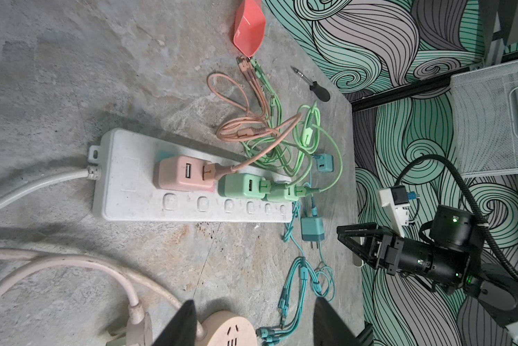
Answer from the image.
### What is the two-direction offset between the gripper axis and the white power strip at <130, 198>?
The sideways and vertical offset from the gripper's axis to the white power strip at <130, 198> is 112 mm left and 25 mm down.

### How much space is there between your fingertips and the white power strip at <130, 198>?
The white power strip at <130, 198> is located 166 mm from the end effector's fingertips.

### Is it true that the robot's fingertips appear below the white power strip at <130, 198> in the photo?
Yes.

